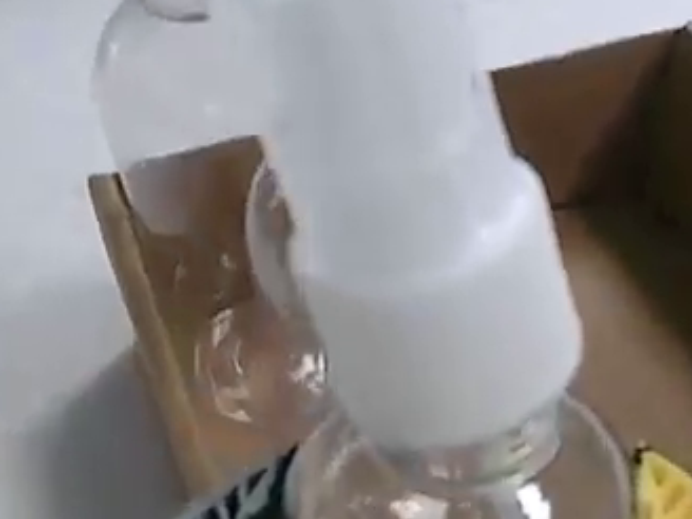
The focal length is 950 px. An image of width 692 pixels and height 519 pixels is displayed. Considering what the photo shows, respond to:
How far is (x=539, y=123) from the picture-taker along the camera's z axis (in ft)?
0.908

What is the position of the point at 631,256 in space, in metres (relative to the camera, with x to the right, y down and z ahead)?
(0.088, -0.001, 0.290)

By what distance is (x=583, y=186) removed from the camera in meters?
0.297

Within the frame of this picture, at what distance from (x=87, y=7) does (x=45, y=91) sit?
62mm

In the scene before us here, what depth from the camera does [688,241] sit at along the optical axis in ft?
0.950

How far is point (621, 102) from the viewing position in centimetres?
28.0

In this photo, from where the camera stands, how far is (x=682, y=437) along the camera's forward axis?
24.4 centimetres

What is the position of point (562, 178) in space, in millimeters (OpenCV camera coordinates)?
(67, -25, 292)

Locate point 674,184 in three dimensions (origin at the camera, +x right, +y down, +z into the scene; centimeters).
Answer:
(10.0, -2.3, 28.9)

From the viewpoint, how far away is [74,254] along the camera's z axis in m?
0.306

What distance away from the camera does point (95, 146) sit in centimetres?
35.0

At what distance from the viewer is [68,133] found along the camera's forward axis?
355 mm

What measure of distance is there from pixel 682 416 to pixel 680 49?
0.102 m

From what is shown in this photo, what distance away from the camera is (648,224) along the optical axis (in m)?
0.298

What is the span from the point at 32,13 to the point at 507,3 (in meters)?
0.196
